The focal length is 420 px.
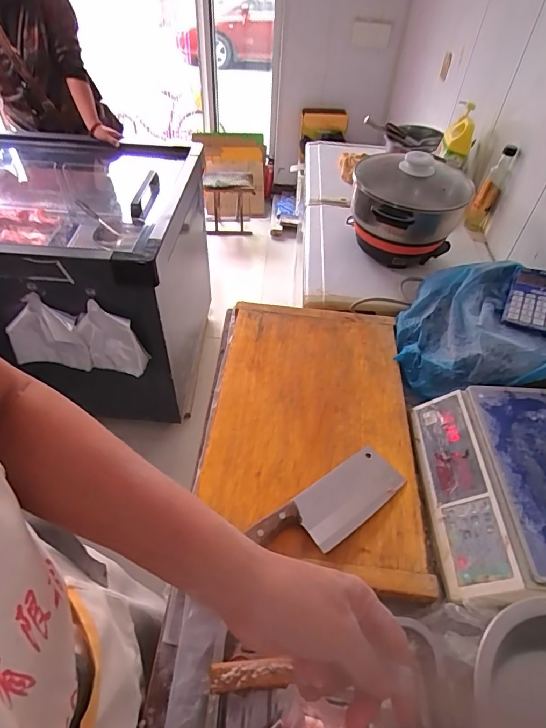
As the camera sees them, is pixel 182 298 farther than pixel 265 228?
No

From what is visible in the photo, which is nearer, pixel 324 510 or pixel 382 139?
pixel 324 510

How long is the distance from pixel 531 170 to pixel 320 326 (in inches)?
28.53

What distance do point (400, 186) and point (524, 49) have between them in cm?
62.6

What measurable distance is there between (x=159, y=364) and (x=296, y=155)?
5.565ft

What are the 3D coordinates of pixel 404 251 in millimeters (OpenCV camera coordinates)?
(332, -282, 1053)

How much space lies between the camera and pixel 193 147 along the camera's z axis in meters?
1.582

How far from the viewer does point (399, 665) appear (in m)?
0.313

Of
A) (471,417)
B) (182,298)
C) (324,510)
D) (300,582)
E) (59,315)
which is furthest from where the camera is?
(182,298)

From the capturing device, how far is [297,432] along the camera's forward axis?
741 mm

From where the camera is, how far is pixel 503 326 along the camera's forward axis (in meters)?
0.798

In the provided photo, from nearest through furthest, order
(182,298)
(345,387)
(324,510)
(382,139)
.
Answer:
(324,510) → (345,387) → (382,139) → (182,298)

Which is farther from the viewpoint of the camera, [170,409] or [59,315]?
[170,409]

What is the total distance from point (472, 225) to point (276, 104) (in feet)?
5.457

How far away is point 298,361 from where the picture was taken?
0.863 metres

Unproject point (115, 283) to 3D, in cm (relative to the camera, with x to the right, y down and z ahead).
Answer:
(-42.7, -21.8, 113.7)

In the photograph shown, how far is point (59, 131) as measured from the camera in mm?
1606

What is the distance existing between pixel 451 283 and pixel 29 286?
109.7 cm

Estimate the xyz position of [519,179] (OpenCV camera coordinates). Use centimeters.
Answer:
(66.0, -49.3, 112.0)

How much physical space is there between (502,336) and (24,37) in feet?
5.665

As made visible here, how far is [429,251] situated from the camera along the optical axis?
3.492 ft

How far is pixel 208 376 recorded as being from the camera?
78.96 inches

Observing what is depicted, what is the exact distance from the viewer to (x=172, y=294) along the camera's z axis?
6.137 ft
